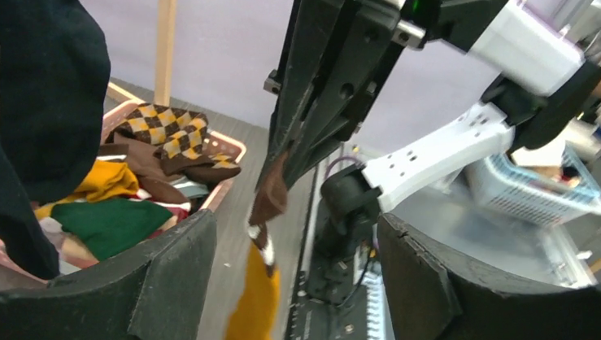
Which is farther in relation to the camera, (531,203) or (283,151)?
(531,203)

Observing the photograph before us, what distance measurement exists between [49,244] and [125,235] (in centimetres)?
8.2

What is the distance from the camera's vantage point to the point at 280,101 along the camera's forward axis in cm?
20.9

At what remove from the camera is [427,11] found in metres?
0.287

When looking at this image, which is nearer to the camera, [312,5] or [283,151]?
[312,5]

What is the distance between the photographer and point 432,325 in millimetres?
84

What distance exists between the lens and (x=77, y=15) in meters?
0.277

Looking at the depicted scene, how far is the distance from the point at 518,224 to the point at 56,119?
0.843 meters

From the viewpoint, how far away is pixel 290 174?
0.209 m

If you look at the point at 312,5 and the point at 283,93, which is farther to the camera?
the point at 283,93

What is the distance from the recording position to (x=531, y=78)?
0.392 m

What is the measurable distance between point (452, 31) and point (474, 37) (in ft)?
0.100

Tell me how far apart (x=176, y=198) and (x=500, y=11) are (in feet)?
1.292

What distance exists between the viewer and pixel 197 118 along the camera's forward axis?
1.754ft

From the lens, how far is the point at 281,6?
0.645 m

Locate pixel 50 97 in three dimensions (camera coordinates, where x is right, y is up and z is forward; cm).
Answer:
(-19.6, 5.7, 27.5)

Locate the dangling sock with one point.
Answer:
(254, 320)

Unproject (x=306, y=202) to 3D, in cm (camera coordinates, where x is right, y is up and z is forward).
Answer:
(1.0, -5.8, 63.2)
